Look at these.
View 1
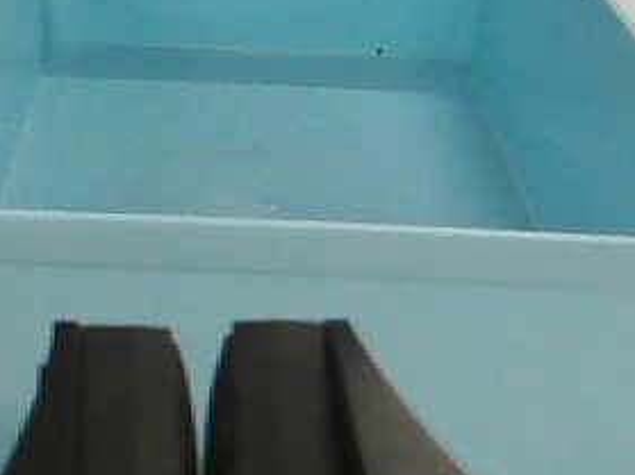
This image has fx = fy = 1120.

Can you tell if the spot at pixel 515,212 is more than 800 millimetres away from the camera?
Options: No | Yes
No
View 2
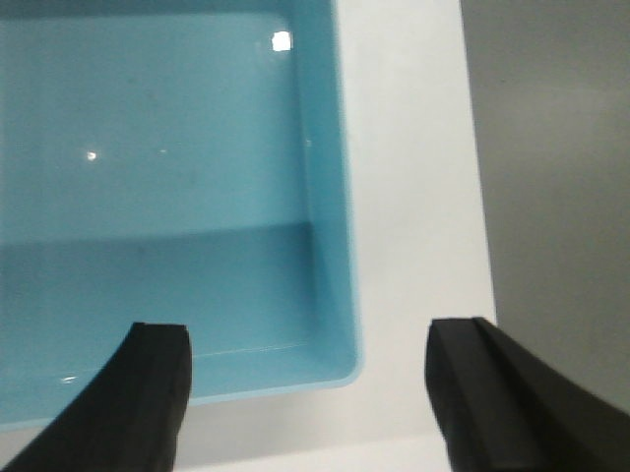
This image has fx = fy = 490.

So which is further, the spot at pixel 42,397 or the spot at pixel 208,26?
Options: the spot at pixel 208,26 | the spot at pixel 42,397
the spot at pixel 208,26
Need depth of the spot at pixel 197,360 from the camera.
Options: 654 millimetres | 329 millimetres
329 millimetres
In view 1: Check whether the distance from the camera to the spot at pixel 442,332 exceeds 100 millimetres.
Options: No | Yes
Yes
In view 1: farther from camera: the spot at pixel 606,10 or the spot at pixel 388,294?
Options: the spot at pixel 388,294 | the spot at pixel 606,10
the spot at pixel 606,10
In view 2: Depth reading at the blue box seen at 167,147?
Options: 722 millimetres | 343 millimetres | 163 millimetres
343 millimetres
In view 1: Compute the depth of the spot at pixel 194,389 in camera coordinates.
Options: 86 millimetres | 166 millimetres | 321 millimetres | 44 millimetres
321 millimetres
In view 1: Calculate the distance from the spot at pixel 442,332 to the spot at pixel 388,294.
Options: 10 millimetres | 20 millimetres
20 millimetres
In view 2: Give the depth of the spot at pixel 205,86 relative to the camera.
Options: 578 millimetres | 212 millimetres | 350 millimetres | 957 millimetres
350 millimetres
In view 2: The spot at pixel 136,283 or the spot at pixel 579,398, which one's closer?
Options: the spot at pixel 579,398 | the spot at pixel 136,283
the spot at pixel 579,398
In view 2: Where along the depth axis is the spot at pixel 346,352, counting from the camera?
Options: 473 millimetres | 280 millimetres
280 millimetres
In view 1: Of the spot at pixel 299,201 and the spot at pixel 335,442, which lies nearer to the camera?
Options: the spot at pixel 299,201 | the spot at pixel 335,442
the spot at pixel 335,442
